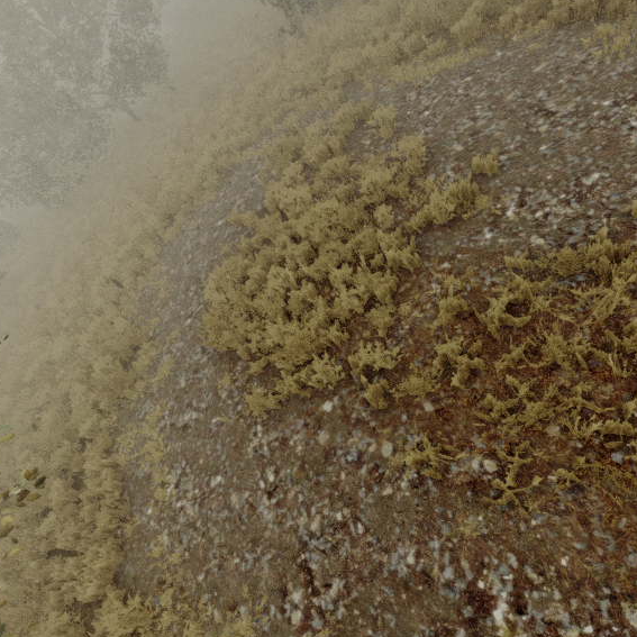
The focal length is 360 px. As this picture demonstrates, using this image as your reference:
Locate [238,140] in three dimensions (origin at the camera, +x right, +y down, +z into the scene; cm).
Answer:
(-275, -607, 1235)

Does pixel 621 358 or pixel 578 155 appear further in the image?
pixel 578 155

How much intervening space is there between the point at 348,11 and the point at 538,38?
8.10 m

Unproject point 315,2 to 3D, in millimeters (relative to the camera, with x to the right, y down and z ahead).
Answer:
(-178, -13418, 15586)

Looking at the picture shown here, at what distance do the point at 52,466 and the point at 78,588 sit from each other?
2.66 m

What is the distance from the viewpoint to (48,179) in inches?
730

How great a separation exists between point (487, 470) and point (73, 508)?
713cm

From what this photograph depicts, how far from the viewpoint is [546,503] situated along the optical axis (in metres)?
3.54

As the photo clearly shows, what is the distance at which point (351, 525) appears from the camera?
4.29 meters

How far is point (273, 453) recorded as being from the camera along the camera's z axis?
5360 mm

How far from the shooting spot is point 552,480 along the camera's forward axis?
3614 millimetres

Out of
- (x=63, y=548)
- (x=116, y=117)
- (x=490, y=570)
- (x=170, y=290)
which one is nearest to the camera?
(x=490, y=570)

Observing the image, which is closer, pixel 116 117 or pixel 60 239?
pixel 60 239

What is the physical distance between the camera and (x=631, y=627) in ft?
9.47

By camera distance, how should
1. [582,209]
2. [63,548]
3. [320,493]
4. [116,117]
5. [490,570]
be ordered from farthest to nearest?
[116,117] → [63,548] → [582,209] → [320,493] → [490,570]

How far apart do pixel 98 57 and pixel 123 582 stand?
22.3 m

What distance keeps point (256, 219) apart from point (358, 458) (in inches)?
235

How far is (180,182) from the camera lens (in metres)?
12.4

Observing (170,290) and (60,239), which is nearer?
(170,290)

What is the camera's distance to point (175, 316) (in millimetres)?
8853

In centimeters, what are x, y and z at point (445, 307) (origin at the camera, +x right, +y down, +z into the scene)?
(174, -15, 502)
